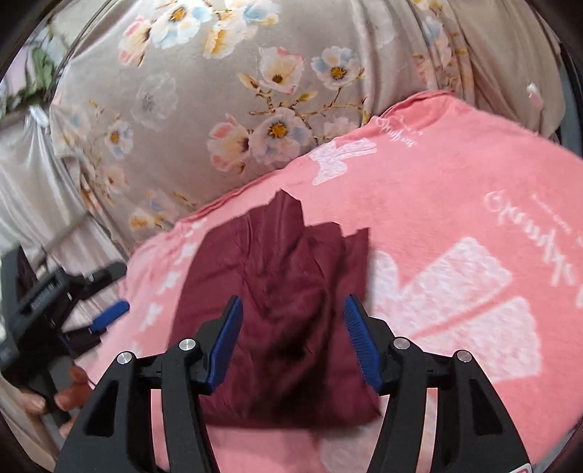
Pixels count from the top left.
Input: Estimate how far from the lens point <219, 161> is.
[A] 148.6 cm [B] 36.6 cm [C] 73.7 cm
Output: [C] 73.7 cm
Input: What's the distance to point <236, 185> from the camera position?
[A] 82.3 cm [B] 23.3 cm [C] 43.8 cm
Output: [A] 82.3 cm
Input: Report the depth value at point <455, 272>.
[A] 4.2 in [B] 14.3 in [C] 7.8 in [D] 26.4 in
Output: [C] 7.8 in
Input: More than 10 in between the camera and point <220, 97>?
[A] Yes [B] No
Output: [A] Yes
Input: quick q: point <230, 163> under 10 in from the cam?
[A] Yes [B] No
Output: [B] No
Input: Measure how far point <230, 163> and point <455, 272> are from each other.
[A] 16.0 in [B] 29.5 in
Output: [B] 29.5 in
